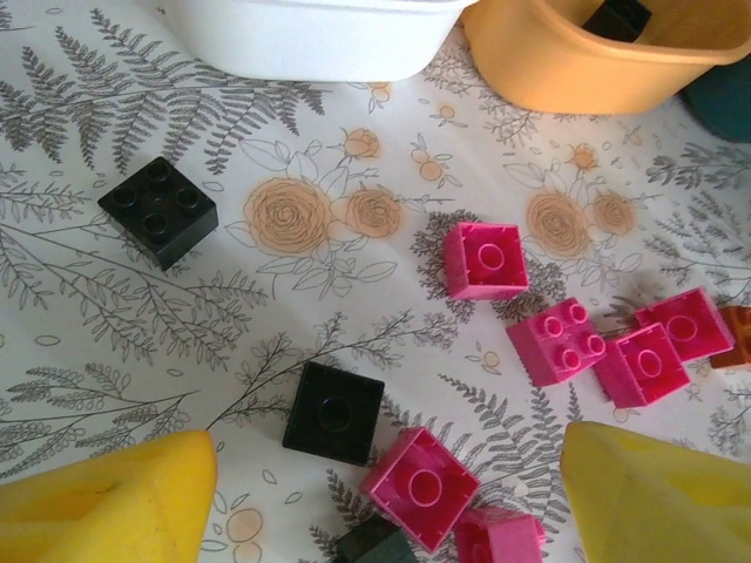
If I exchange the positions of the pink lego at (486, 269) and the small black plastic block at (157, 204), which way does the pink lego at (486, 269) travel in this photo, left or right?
Left

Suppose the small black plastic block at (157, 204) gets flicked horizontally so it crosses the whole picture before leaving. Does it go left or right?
Right

